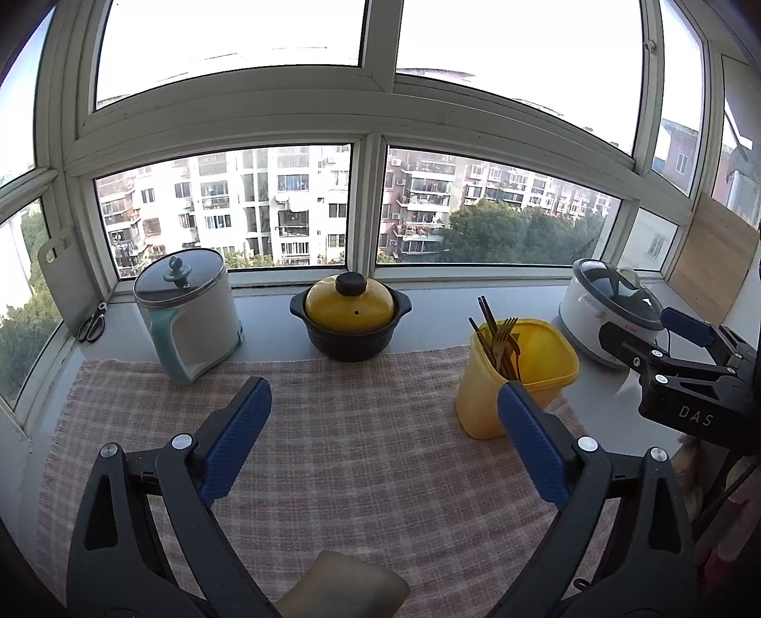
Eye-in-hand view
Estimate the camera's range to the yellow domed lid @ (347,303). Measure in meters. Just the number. 0.44
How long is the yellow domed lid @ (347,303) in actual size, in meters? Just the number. 0.14
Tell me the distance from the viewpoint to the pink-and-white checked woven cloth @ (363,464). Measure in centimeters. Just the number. 33
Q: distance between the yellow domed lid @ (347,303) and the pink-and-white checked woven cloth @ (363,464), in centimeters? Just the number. 23
